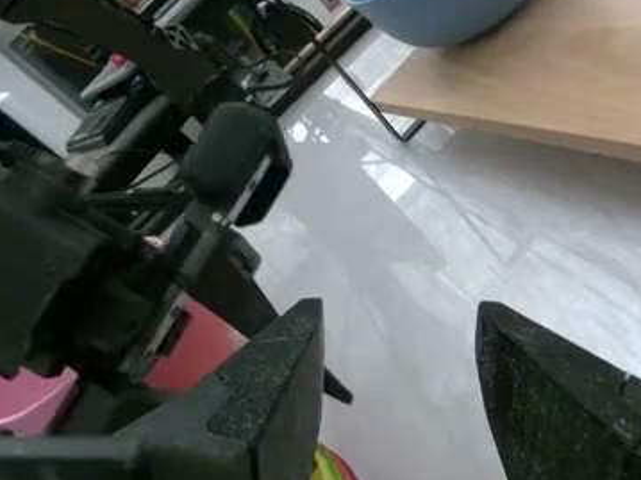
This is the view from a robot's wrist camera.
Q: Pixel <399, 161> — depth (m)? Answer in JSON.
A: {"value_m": 0.461}
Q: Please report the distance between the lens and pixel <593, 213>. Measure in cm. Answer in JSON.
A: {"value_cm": 28.3}
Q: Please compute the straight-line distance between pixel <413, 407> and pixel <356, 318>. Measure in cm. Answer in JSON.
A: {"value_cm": 8.9}
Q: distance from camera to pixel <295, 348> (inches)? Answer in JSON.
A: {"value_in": 3.3}
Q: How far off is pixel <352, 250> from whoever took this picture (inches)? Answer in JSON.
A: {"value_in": 16.6}
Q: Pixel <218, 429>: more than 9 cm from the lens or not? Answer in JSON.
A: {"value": false}
